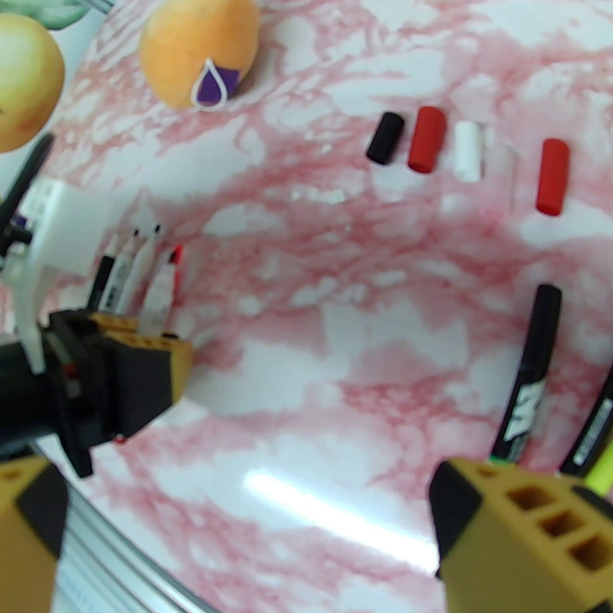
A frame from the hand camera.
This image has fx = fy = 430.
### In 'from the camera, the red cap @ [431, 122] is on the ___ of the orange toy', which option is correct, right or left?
right

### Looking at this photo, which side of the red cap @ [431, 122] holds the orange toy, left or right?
left

